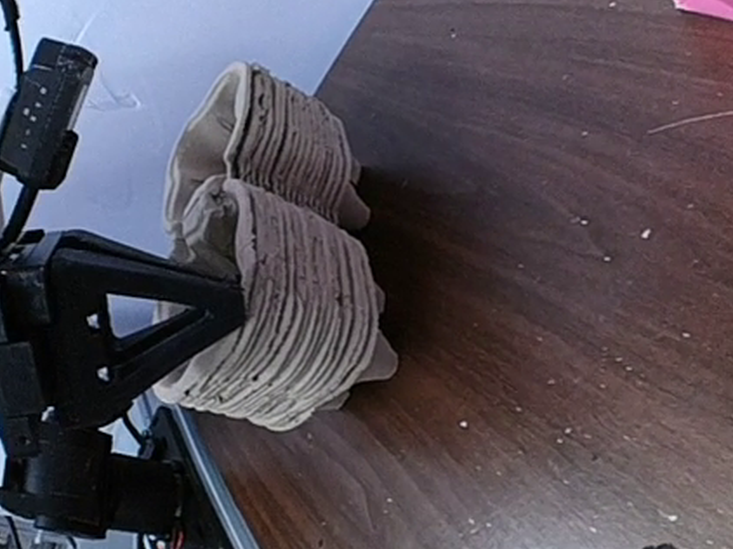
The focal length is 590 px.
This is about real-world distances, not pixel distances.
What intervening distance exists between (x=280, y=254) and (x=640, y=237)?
0.16 m

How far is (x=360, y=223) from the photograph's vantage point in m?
0.39

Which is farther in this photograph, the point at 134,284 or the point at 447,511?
the point at 447,511

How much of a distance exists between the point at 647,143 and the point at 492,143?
3.96 inches

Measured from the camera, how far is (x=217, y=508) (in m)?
0.41

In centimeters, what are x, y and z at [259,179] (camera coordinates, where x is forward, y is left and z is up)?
(31.5, 5.8, 5.1)

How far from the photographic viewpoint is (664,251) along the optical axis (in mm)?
231

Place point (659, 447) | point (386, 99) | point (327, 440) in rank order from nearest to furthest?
point (659, 447), point (327, 440), point (386, 99)

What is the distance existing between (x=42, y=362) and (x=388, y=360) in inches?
7.24

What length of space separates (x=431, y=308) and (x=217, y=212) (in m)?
0.13

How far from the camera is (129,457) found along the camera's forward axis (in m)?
0.43

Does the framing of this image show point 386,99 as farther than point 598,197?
Yes

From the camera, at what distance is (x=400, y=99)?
1.376ft

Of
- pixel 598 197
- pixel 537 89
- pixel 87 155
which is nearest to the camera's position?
pixel 598 197

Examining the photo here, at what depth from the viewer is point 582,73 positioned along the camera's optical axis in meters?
0.30

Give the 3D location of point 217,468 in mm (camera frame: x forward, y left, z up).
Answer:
(437, 118, -151)

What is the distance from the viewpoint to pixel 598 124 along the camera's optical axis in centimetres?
28.1

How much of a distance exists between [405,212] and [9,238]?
0.24 m

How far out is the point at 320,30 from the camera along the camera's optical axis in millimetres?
560

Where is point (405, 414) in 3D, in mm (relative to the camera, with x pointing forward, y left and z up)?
(313, -20, -76)

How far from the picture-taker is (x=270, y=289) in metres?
0.26

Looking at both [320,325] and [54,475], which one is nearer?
[320,325]

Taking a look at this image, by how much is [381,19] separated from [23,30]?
324 mm
